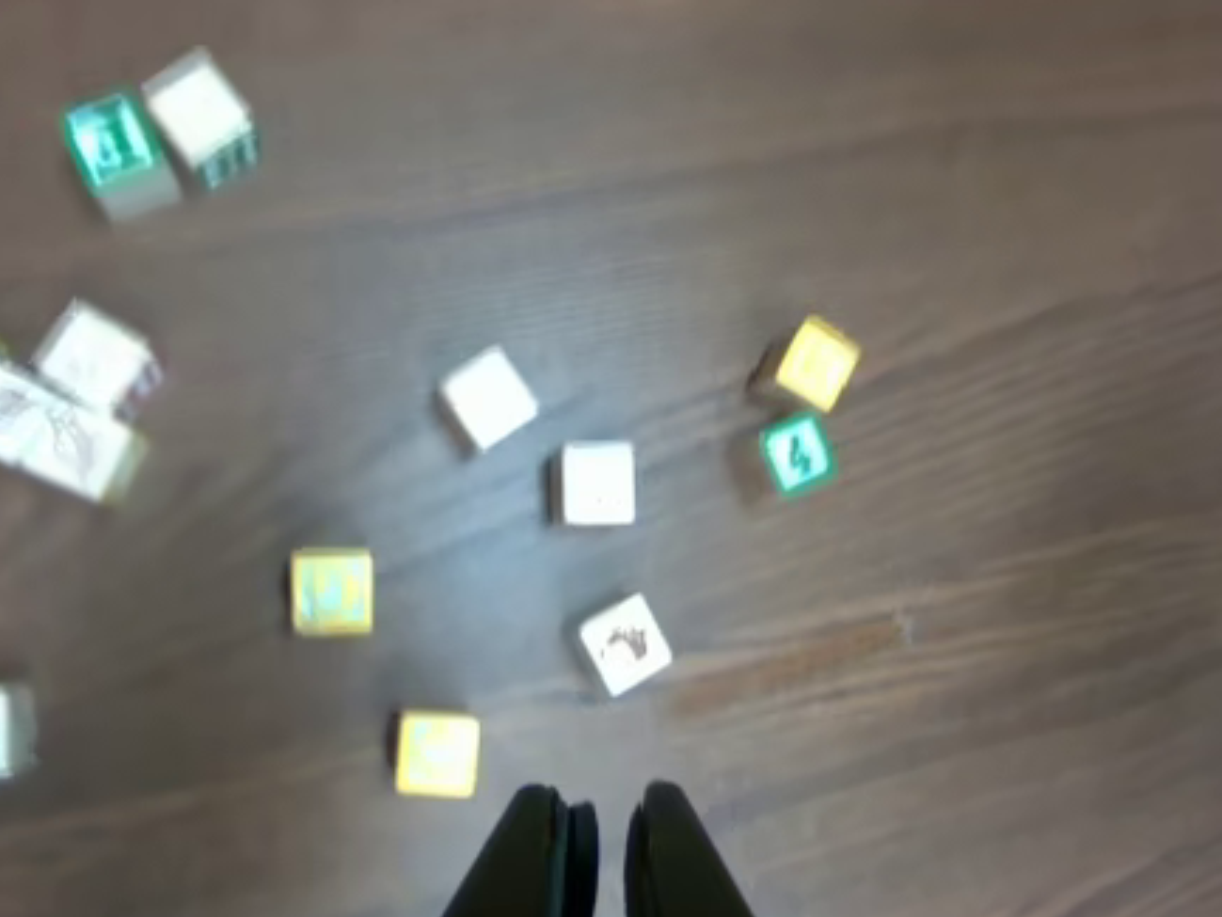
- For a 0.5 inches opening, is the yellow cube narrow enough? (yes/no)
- no
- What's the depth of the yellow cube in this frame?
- 14.0 inches or so.
